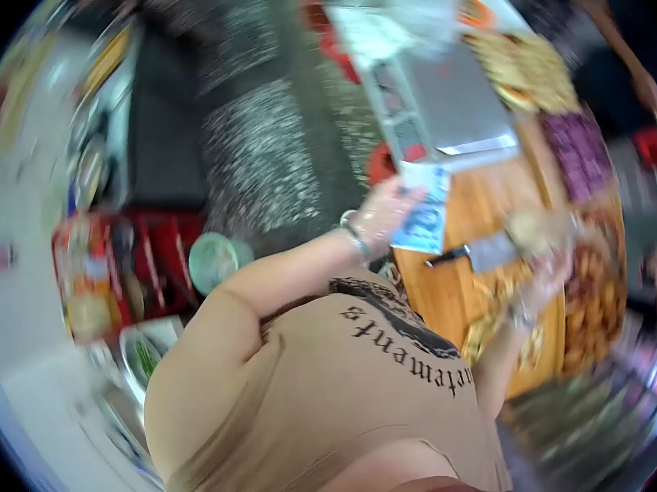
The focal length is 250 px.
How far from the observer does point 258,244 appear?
1515mm

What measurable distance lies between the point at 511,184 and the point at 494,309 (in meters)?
0.348

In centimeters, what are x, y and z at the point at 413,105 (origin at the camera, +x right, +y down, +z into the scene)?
(20.6, -35.0, 53.0)

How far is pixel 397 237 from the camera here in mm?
337

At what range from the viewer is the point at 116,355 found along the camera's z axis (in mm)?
688

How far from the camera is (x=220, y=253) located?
4.033 ft

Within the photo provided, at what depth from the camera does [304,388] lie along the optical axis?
6.17 inches

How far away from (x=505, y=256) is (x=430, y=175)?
427 millimetres

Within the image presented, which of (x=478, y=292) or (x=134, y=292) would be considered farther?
(x=134, y=292)

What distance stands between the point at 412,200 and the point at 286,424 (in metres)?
0.293

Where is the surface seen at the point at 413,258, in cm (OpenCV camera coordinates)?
(21.3, 3.2, 60.5)

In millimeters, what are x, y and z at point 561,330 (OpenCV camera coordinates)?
(737, 268, 507)

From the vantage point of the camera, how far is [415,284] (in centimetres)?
61.7

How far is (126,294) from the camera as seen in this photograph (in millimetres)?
826

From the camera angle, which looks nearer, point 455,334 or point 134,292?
point 455,334

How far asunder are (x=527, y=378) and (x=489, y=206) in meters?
0.575

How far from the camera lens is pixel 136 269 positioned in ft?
3.180

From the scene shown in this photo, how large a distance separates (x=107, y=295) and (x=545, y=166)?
1.654 metres

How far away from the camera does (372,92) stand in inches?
23.14

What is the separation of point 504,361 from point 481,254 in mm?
324
